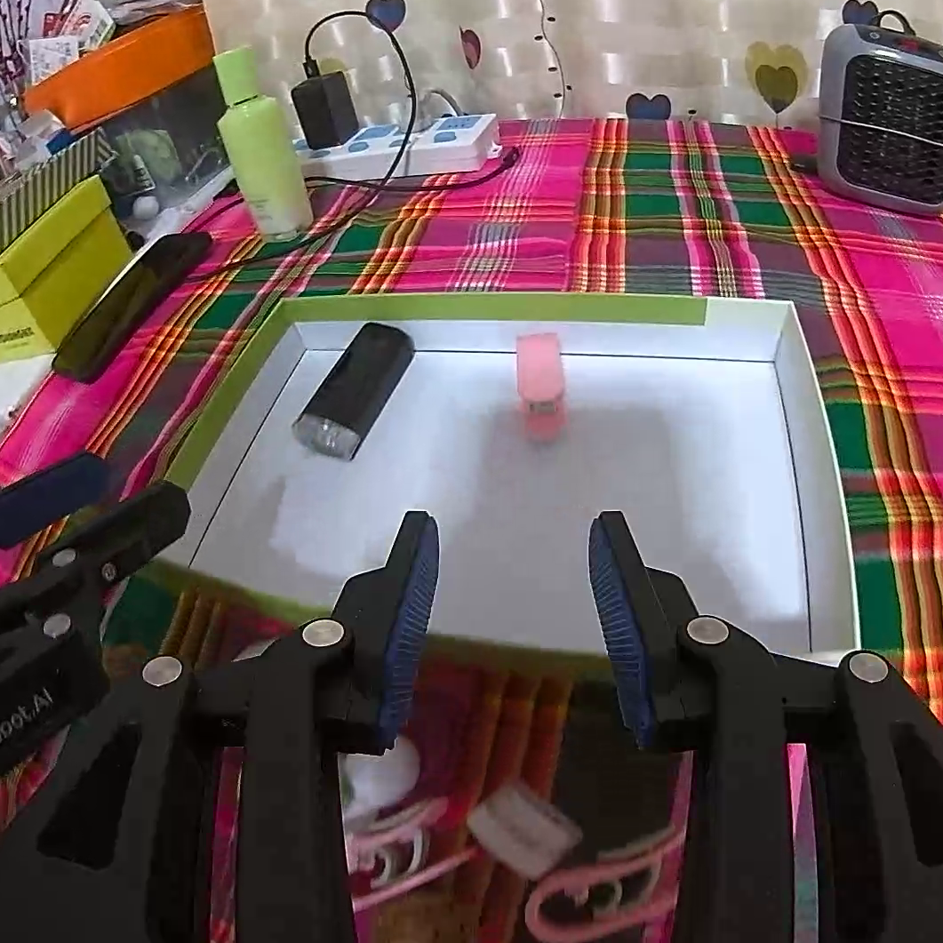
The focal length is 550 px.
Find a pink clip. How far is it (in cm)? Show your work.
Location: (540, 385)
Edge pixels: (541, 332), (541, 441)
Apparent size = 441 − 332 = 109 px
Actual size ≈ 4.5 cm
Depth = focal length × actual size / apparent size = 550 × 4.5 / 109 = 22.7 cm
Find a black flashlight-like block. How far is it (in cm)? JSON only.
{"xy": [353, 393], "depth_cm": 22.7}
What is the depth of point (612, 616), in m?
0.091
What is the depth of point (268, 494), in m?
0.217
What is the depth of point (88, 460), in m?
0.151
